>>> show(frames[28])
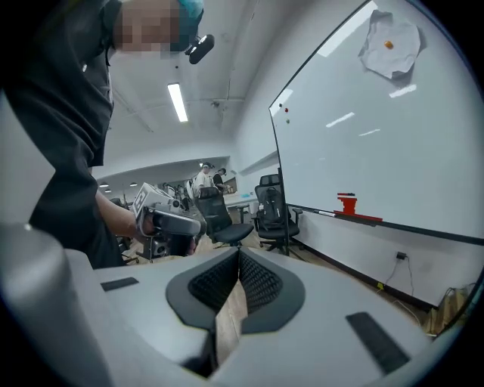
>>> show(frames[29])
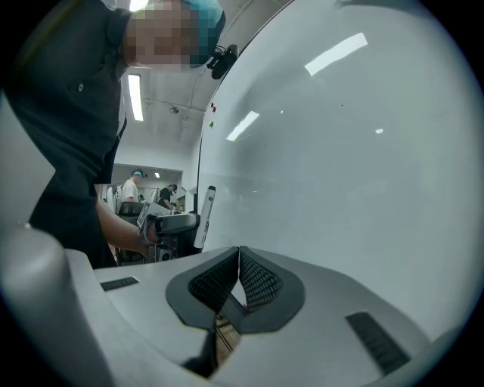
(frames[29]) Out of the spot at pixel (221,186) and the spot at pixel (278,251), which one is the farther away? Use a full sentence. In terms of distance to the camera, between the spot at pixel (221,186) and the spot at pixel (278,251) the larger belongs to the spot at pixel (221,186).
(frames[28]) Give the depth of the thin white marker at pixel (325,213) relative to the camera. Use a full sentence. Measured from the camera, the thin white marker at pixel (325,213) is 1.8ft away.
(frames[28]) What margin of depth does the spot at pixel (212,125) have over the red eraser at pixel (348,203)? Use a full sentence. The difference in camera distance, the spot at pixel (212,125) minus the red eraser at pixel (348,203), is 9.2ft.
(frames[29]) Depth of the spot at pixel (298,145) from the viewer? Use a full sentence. The spot at pixel (298,145) has a depth from the camera of 0.5ft.
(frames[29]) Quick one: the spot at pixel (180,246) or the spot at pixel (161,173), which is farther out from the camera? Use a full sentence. Between the spot at pixel (161,173) and the spot at pixel (180,246), the more distant from the lens is the spot at pixel (161,173).
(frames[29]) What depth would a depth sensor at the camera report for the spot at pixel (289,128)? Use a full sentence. The spot at pixel (289,128) lies at roughly 0.5ft from the camera.
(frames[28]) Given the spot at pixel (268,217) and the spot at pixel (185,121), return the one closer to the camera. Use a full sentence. Of the spot at pixel (268,217) and the spot at pixel (185,121), the shallower in depth is the spot at pixel (268,217).
